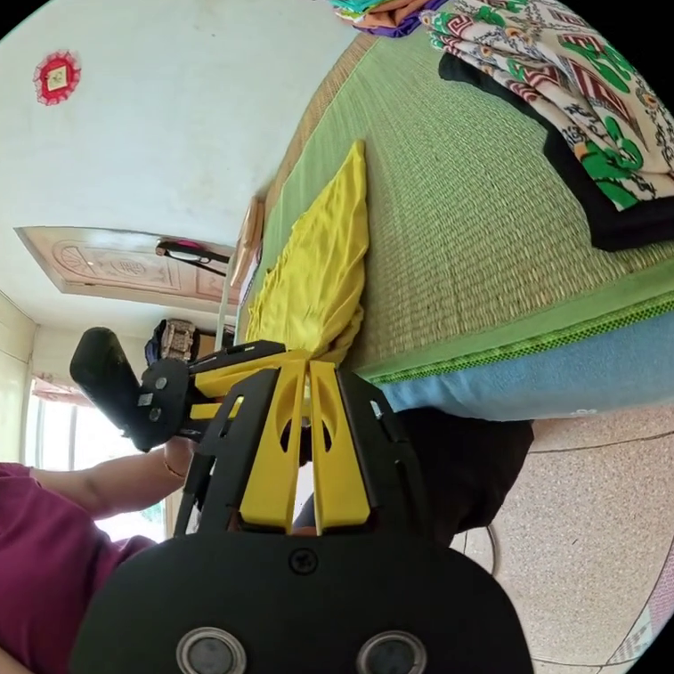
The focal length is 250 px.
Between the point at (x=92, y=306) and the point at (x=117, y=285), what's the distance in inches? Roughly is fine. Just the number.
23

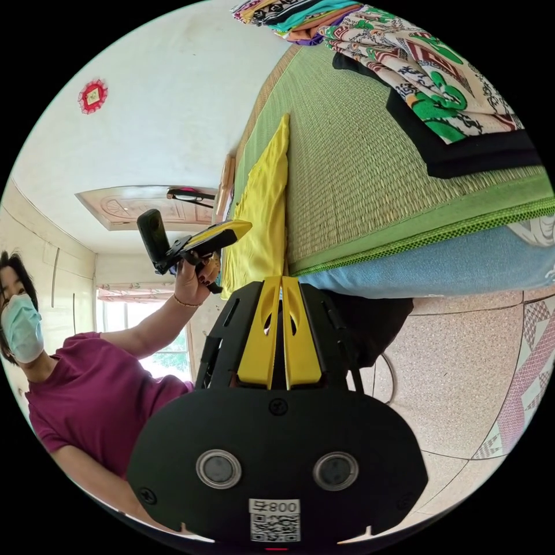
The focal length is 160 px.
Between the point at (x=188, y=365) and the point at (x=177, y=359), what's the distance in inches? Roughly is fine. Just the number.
11

